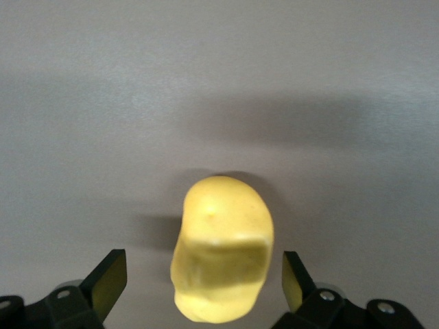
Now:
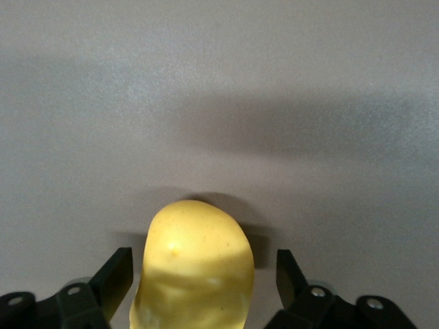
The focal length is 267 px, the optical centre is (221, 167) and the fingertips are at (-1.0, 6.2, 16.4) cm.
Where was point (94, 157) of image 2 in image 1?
[107, 156]
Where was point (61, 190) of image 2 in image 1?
[80, 185]
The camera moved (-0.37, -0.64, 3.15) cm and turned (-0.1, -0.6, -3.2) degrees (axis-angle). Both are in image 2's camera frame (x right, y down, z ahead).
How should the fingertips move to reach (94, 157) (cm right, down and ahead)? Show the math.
In image 1: (107, 156)
Lens distortion: small
Corrected for the turn = (107, 156) rotated by (0.1, 0.6, 3.2) degrees = (111, 149)
Shift in x = 111 − 94 = 17 px
Pixels from centre = 111 − 221 = -110 px
Depth = (focal length × move right − pixels from centre × move ahead) ÷ shift = (267 × (-0.37) − (-110) × 3.15) ÷ 17 = (-98.79 − (-346.5)) ÷ 17 = 247.71 ÷ 17 = 14.6 cm
Right of the camera = (x − centre x) × depth ÷ focal length = (94 − 221) × 14.6 ÷ 267 = -6.9 cm
Down from the camera = (y − centre y) × depth ÷ focal length = (157 − 167) × 14.6 ÷ 267 = -0.5 cm
From the fingertips = (right, down, depth) − fingertips = (-6.9, -0.5, 14.6) − (-1.0, 6.2, 16.4) = (-5.9, -6.7, -1.8) cm
Between the fingers? no
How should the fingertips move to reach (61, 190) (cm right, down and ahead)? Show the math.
In image 1: (80, 185)
Lens distortion: small
Corrected for the turn = (80, 185) rotated by (0.1, 0.6, 3.2) degrees = (83, 177)
Shift in x = 83 − 61 = 22 px
Pixels from centre = 83 − 221 = -138 px
Depth = (focal length × move right − pixels from centre × move ahead) ÷ shift = (267 × (-0.37) − (-138) × 3.15) ÷ 22 = (-98.79 − (-434.7)) ÷ 22 = 335.91 ÷ 22 = 15.3 cm
Right of the camera = (x − centre x) × depth ÷ focal length = (61 − 221) × 15.3 ÷ 267 = -9.2 cm
Down from the camera = (y − centre y) × depth ÷ focal length = (190 − 167) × 15.3 ÷ 267 = 1.3 cm
From the fingertips = (right, down, depth) − fingertips = (-9.2, 1.3, 15.3) − (-1.0, 6.2, 16.4) = (-8.2, -4.9, -1.1) cm
Between the fingers? no
